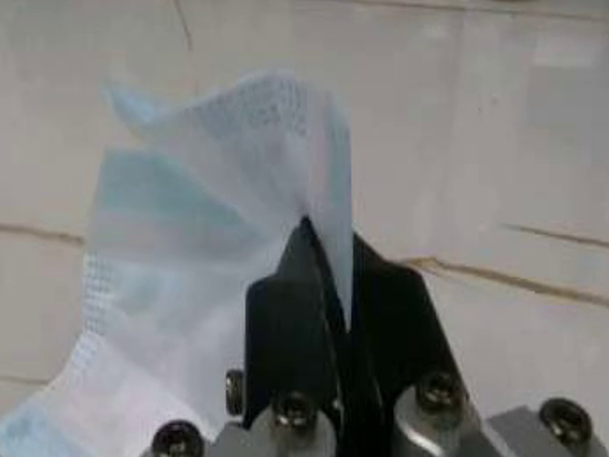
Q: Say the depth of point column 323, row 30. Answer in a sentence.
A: It's 388 mm away.
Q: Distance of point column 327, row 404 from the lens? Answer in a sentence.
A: I'd say 93 mm.
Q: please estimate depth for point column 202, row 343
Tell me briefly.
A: Roughly 169 mm from the viewpoint.
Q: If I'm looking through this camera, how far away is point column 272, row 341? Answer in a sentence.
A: It's roughly 103 mm from the lens.
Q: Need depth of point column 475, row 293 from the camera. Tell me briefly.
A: About 200 mm from the camera.
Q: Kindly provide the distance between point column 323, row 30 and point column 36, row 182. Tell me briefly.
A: About 208 mm, straight-line.
